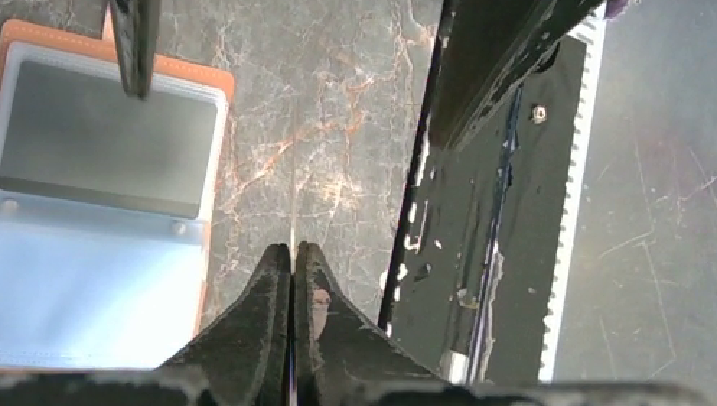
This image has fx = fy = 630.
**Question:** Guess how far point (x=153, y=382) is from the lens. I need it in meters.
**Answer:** Approx. 0.033 meters.

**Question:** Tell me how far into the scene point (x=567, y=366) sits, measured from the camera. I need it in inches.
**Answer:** Approx. 16.2 inches.

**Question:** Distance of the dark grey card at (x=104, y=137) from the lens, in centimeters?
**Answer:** Approx. 25.7 centimeters.

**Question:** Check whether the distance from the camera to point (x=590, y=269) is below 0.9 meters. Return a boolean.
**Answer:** True

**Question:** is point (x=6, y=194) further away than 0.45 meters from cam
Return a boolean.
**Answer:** False

